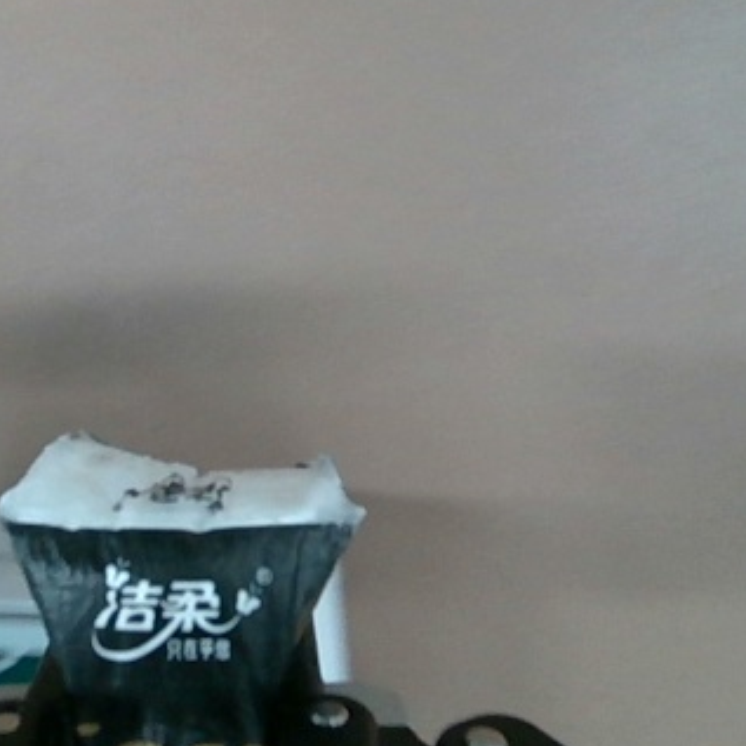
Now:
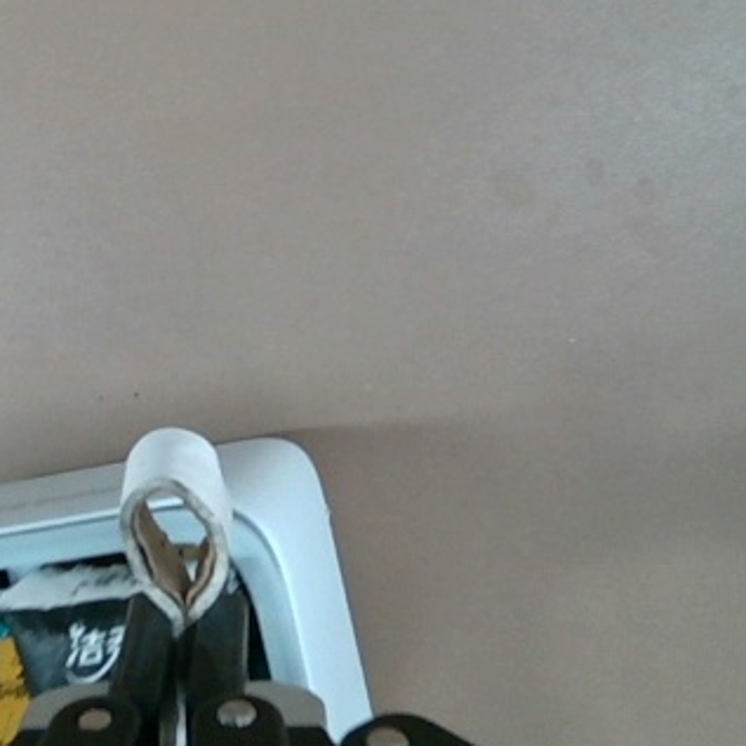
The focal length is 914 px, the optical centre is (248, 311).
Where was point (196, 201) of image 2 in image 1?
[242, 245]
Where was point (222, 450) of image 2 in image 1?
hidden
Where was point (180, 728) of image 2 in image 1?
on the gripper
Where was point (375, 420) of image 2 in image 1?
[397, 493]
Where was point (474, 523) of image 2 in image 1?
[484, 611]
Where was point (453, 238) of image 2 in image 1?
[503, 322]
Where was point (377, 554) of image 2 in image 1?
[382, 624]
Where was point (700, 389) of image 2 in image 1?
[742, 516]
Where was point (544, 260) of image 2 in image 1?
[597, 358]
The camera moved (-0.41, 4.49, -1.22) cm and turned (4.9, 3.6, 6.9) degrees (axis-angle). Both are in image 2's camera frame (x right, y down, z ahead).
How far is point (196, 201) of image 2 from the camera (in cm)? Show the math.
Match in image 1: (242, 245)
Lens distortion: small
With the camera's turn undone = (242, 245) rotated by (-4.9, -3.6, -6.9) degrees = (181, 328)
Parallax in y = 328 - 201 = 127 px
Pixels from centre = 328 - 311 = 17 px
Depth = (focal length * move down - pixels from centre * move ahead) / parallax = (914 * 4.49 - 17 * (-1.22)) / 127 = (4103.86 - (-20.74)) / 127 = 4124.6 / 127 = 32.5 cm
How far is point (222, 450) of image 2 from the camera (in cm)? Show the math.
Match in image 1: hidden, so can't triangulate
Depth: about 30.8 cm
